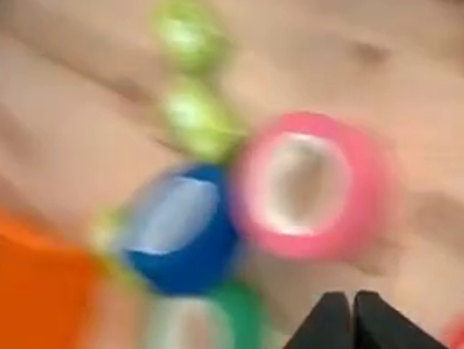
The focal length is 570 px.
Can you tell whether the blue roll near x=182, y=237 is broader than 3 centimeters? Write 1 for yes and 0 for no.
1

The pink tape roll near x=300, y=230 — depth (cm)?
25.3

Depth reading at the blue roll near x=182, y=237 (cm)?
24.7

